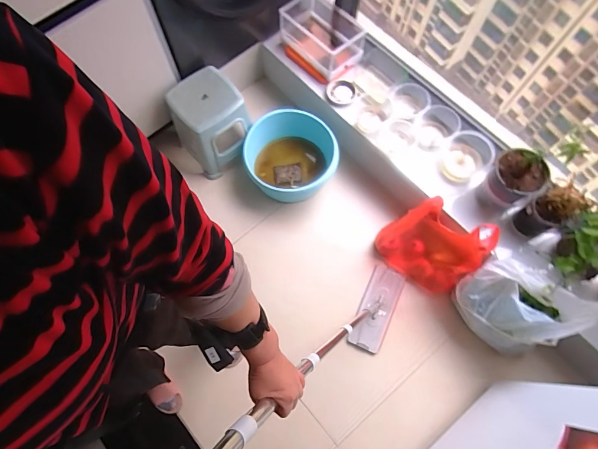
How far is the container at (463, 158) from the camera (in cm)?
128.7
